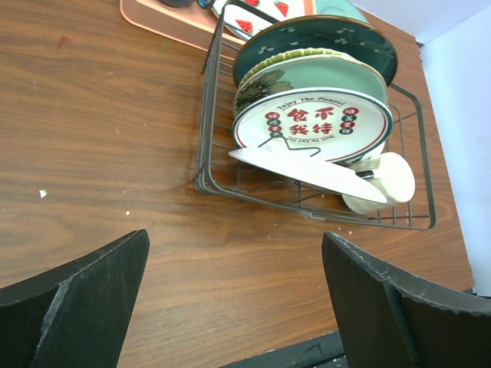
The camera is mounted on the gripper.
Checking alignment with the pale green flower-marked plate seen at (x=314, y=70): does the arm go left or right?
From what I can see, right.

I'd like the distance from the camera to the pale green flower-marked plate seen at (x=314, y=70).
The depth is 33.5 centimetres.

In the direction the gripper is pointing, how far off is the dark teal plate seen at (x=350, y=36)?
27.3 centimetres ahead.

distance camera the white dark-green-rimmed plate seen at (x=331, y=124)
38.8 centimetres.

Work out how far left or right the dark teal plate seen at (x=350, y=36) is from the claw.
From here, 12.4 centimetres right.

How much do the fingers need to go left or right to get in line with the white dark-green-rimmed plate seen at (x=331, y=124)?
Best guess: 11.6 centimetres right.

